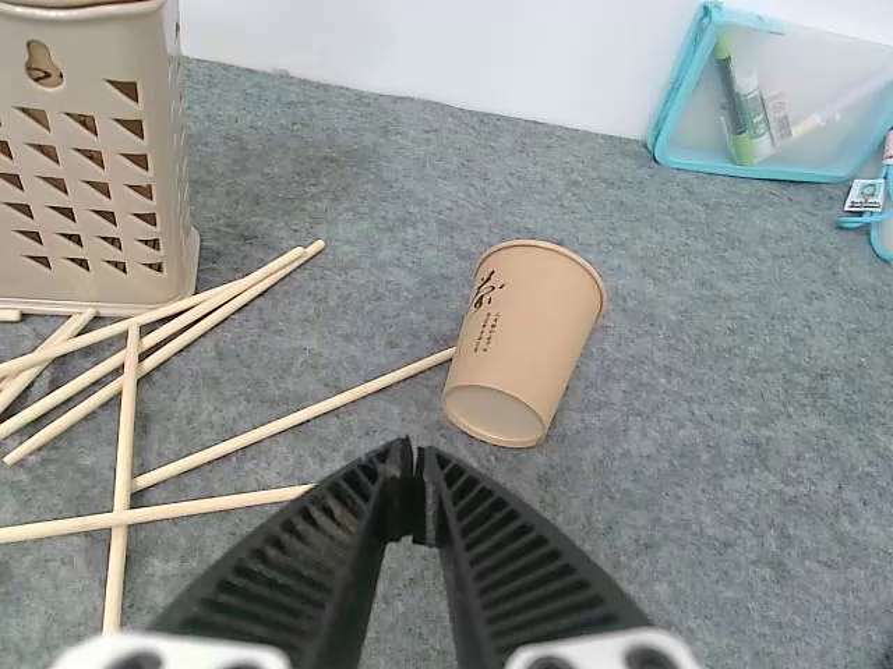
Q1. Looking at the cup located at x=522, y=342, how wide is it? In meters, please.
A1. Approximately 0.062 m.

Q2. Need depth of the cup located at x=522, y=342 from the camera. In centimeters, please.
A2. The depth is 30.2 cm.

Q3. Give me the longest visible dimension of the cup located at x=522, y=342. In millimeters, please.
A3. Around 108 mm, longest side.

